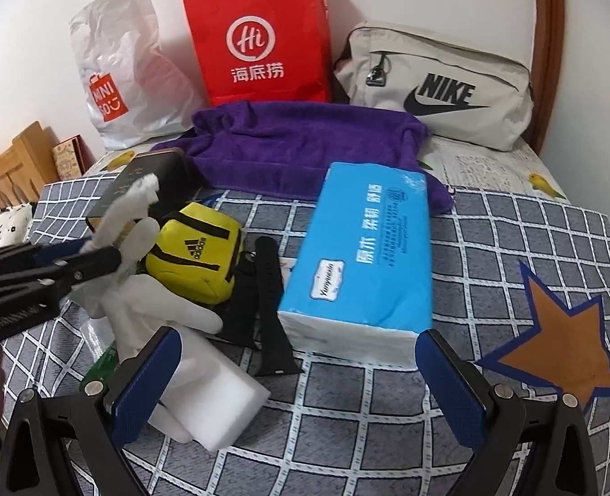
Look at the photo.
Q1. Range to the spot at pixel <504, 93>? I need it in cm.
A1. 31.5 centimeters

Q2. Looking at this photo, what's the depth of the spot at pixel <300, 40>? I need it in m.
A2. 0.355 meters

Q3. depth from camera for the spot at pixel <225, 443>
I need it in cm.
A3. 13.0 centimeters

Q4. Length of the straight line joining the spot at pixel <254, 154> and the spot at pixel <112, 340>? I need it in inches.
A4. 11.4 inches

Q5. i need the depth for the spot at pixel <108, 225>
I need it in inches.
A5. 5.9 inches

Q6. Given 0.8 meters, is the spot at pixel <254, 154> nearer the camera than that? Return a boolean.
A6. True

